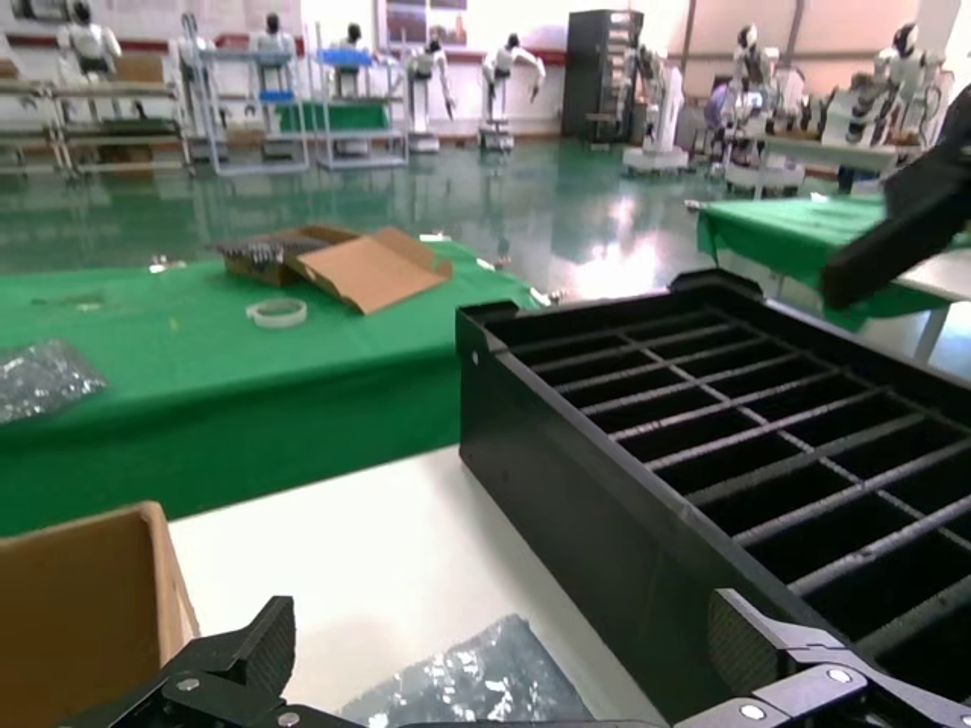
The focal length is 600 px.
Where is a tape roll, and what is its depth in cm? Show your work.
Location: (278, 311)
Opposite edges: (246, 313), (307, 313)
Size in pixels = 307 − 246 = 61 px
Actual size ≈ 9.6 cm
Distance from the camera = focal length × actual size / size in pixels = 600 × 9.6 / 61 = 94.4 cm
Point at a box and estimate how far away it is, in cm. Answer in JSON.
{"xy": [96, 610], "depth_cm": 30.7}
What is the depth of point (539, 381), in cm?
44.7
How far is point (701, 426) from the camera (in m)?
0.461
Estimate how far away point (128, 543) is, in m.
0.300
